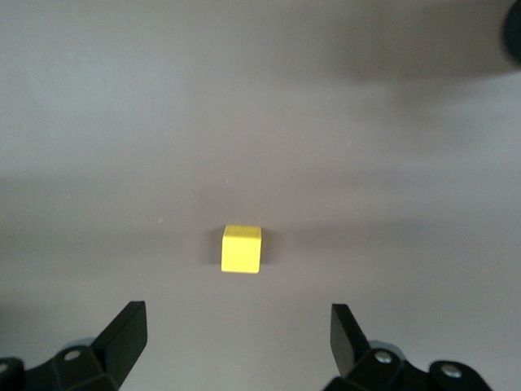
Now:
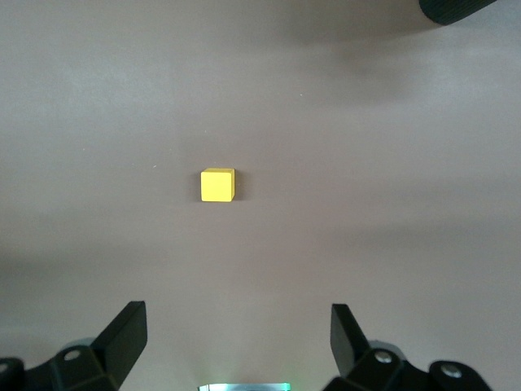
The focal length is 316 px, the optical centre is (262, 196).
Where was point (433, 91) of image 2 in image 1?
[504, 146]
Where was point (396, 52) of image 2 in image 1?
[466, 98]
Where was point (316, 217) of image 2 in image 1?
[354, 285]
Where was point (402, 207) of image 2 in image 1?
[455, 276]
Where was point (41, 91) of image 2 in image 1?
[14, 120]
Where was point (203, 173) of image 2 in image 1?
[225, 238]
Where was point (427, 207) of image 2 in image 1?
[483, 277]
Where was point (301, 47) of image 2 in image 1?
[354, 85]
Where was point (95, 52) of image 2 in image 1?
[90, 75]
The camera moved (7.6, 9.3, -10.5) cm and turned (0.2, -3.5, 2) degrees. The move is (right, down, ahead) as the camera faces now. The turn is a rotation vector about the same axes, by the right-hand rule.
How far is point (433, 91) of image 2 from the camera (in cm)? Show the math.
Same point in image 1: (504, 146)
Lens distortion: small
Corrected for the turn = (504, 146) rotated by (-0.2, 3.5, -2) degrees = (534, 135)
Shift in x = 534 - 433 = 101 px
Pixels from centre = 534 - 262 = 272 px
Depth = (focal length * move right - pixels from centre * move ahead) / shift = (316 * 7.6 - 272 * (-10.5)) / 101 = (2401.6 - (-2856)) / 101 = 5257.6 / 101 = 52.1 cm
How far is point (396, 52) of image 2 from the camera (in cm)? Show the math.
Same point in image 1: (466, 98)
Lens distortion: small
Corrected for the turn = (466, 98) rotated by (-0.2, 3.5, -2) degrees = (490, 87)
Shift in x = 490 - 396 = 94 px
Pixels from centre = 490 - 262 = 228 px
Depth = (focal length * move right - pixels from centre * move ahead) / shift = (316 * 7.6 - 228 * (-10.5)) / 94 = (2401.6 - (-2394)) / 94 = 4795.6 / 94 = 51.0 cm
